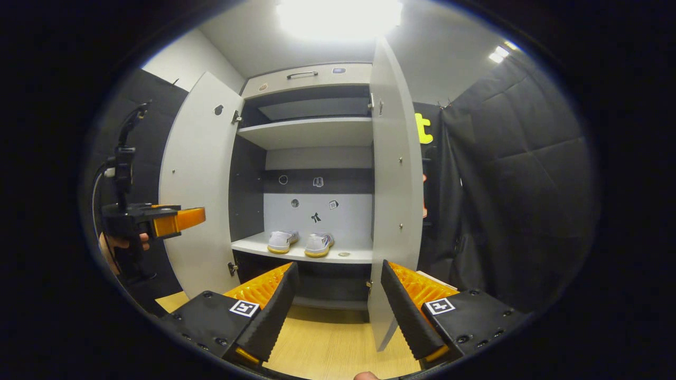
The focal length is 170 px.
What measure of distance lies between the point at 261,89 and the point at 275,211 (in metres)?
0.582

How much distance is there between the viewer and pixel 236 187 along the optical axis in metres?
0.519

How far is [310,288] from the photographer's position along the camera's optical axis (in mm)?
541

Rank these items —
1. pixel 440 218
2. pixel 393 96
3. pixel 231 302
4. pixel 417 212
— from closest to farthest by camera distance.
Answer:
pixel 231 302 → pixel 417 212 → pixel 393 96 → pixel 440 218

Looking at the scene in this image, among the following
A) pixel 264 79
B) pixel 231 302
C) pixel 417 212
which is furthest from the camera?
pixel 264 79

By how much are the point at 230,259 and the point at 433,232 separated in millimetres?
1069

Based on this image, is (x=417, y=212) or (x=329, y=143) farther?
(x=329, y=143)

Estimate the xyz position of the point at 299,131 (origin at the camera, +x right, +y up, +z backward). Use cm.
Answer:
(-13.9, 24.5, -53.4)

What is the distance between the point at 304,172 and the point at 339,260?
0.439 m

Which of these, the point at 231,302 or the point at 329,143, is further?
the point at 329,143

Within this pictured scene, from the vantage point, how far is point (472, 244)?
0.742 meters

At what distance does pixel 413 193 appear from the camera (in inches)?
6.95

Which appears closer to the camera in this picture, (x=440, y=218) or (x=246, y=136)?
(x=246, y=136)

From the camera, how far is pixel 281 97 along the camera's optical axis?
0.509 metres

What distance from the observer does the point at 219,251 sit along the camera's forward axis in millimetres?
404

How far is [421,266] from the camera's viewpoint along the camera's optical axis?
92.8 cm

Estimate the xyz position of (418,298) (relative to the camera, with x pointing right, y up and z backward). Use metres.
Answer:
(0.051, -0.077, -0.080)

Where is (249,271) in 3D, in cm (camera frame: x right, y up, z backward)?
(-36.3, -35.2, -53.9)

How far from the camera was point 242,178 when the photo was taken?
0.552 metres

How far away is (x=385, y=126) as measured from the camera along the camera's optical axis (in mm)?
303

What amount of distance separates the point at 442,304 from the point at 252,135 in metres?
0.682

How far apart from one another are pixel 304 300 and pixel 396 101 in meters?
0.661

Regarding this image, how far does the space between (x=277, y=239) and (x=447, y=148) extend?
1.151m
